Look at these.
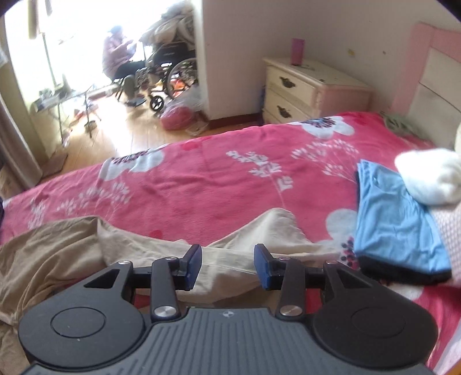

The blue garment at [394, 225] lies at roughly 33.6 cm from the camera.
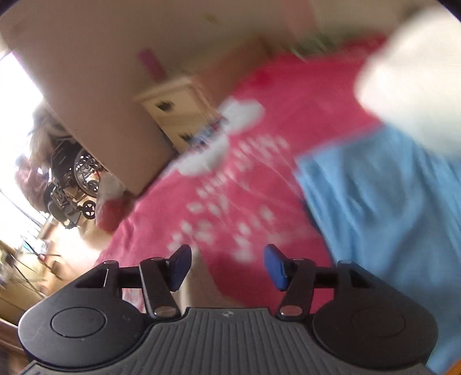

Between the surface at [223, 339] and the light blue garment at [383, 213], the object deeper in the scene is the light blue garment at [383, 213].
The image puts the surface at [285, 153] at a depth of 26.5 cm.
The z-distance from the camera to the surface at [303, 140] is 26.4 cm.
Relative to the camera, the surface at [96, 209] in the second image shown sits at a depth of 129.6 cm.
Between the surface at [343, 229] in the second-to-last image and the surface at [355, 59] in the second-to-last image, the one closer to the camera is the surface at [343, 229] in the second-to-last image.
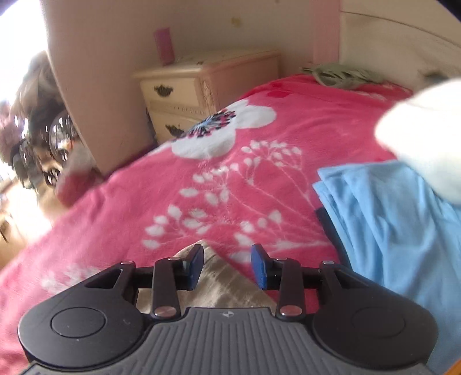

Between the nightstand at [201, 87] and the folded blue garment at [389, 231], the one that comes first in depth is the folded blue garment.
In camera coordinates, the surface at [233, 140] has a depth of 29.5 cm.
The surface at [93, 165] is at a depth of 112.9 cm.
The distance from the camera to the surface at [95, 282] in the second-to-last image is 6.7 cm.
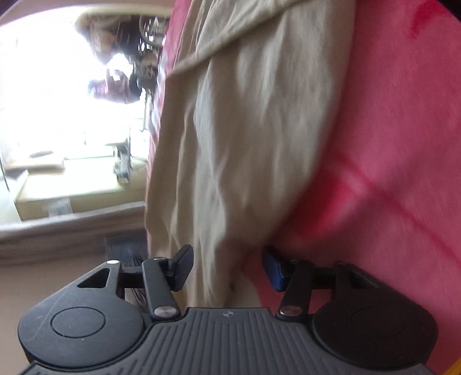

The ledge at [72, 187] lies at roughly 161.3 cm from the camera.
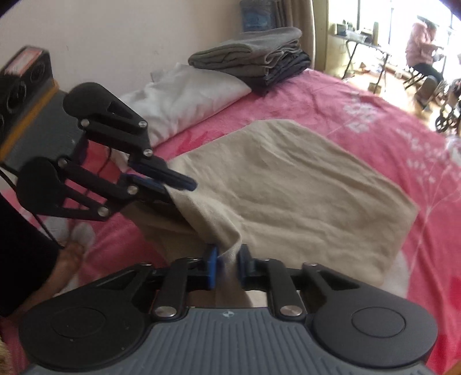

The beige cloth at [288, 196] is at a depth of 20.2 cm.
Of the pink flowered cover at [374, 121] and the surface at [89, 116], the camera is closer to the surface at [89, 116].
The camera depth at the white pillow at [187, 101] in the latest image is 34.0 cm.
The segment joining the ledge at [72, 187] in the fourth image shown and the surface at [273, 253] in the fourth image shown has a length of 213.5 cm.
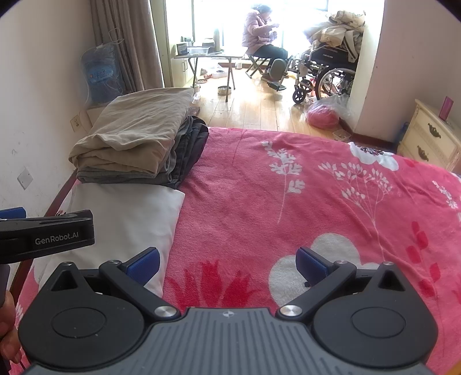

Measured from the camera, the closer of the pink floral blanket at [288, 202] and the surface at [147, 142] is the surface at [147, 142].
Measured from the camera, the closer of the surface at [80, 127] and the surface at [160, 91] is the surface at [160, 91].
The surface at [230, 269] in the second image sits 20.4 cm from the camera.
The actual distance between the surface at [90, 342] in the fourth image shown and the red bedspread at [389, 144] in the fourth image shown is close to 12.3 cm.
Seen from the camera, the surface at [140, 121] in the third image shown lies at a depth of 106.6 cm.
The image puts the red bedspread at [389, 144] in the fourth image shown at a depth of 7.1 cm.
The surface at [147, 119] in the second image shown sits 112.7 cm from the camera.
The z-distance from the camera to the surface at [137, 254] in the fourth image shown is 149.8 cm.
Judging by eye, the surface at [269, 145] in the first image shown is 54.4 cm from the camera.
